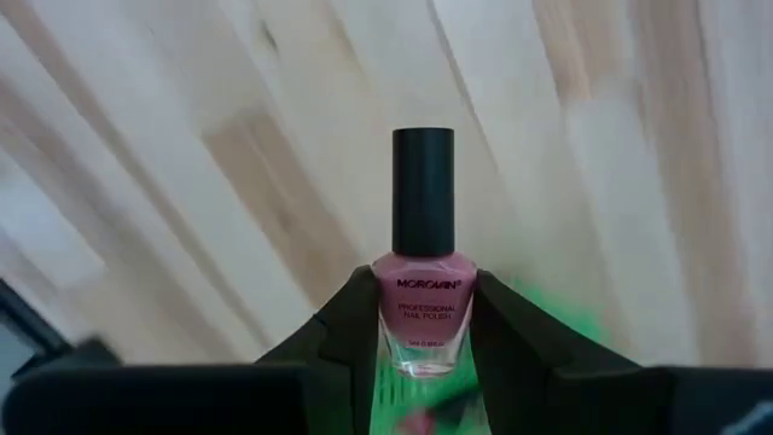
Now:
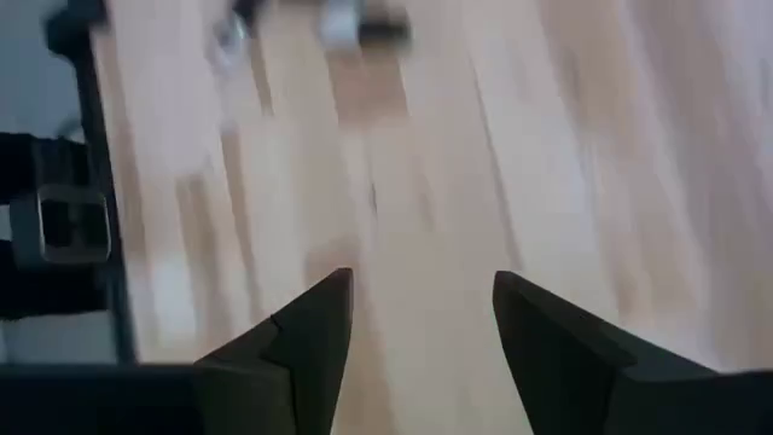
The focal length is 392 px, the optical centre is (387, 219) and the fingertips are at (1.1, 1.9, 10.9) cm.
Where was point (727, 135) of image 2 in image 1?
out of view
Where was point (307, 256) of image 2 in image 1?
[208, 135]
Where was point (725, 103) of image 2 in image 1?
out of view
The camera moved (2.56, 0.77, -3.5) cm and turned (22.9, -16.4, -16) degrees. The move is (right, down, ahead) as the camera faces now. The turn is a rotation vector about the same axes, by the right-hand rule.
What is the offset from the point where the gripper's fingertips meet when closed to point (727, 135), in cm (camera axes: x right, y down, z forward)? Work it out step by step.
Match in image 1: out of view, so can't triangulate
Estimated depth ≈ 20.4 cm
Right of the camera ≈ 17.9 cm
Down from the camera ≈ -4.4 cm
From the fingertips = (right, down, depth) − fingertips = (17.9, -4.4, 20.4) − (1.1, 1.9, 10.9) = (16.8, -6.3, 9.5) cm
Between the fingers? no
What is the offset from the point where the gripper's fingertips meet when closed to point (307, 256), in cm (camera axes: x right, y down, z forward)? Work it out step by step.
Match in image 1: (208, 135)
Lens distortion: small
With the camera's turn undone = (208, 135) rotated by (-22.9, 16.4, 16) degrees = (339, 266)
Shift in x = 339 − 307 = 32 px
Pixels from centre = 339 − 387 = -48 px
Depth = (focal length × move right − pixels from centre × move ahead) ÷ shift = (392 × 2.56 − (-48) × (-3.5)) ÷ 32 = (1003.52 − 168) ÷ 32 = 835.52 ÷ 32 = 26.1 cm
Right of the camera = (x − centre x) × depth ÷ focal length = (307 − 387) × 26.1 ÷ 392 = -5.3 cm
Down from the camera = (y − centre y) × depth ÷ focal length = (256 − 219) × 26.1 ÷ 392 = 2.5 cm
From the fingertips = (right, down, depth) − fingertips = (-5.3, 2.5, 26.1) − (1.1, 1.9, 10.9) = (-6.4, 0.6, 15.2) cm
Between the fingers? no
